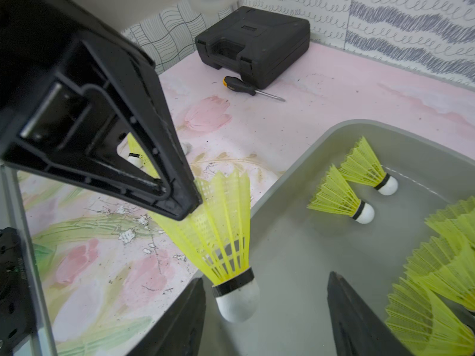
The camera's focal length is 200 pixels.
fingertips to the storage box seen at (306, 247) under 7.6 centimetres?
A. No B. Yes
A
fingertips to the orange-and-black screwdriver seen at (241, 85) under 20 centimetres?
A. No B. Yes
A
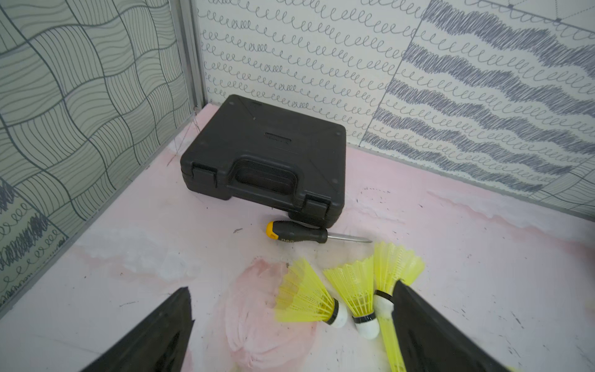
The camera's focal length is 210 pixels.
fingertips to the black case seen at (277, 138) under 62 centimetres?
A. Yes B. No
A
